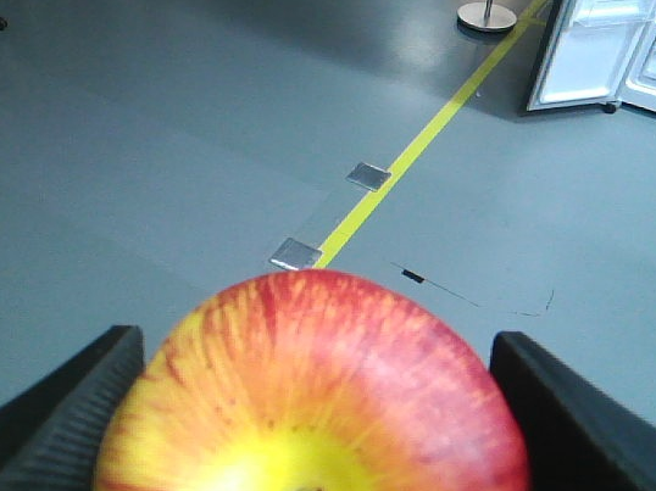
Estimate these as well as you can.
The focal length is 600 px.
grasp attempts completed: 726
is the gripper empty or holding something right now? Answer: holding something
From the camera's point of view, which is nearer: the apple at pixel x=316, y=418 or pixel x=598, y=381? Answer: apple at pixel x=316, y=418
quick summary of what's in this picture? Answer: A red and yellow apple up close between dark gripper fingers, above a grey floor with a yellow line and a white cabinet-like unit at the top right.
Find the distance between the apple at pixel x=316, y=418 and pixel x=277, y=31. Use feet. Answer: 9.2
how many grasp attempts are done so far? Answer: 726 grasp attempts
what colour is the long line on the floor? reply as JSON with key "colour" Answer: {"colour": "yellow"}
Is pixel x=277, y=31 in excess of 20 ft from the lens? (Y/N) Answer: N
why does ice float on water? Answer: Ice is less dense than liquid water because its molecules are spaced farther apart in the crystal.
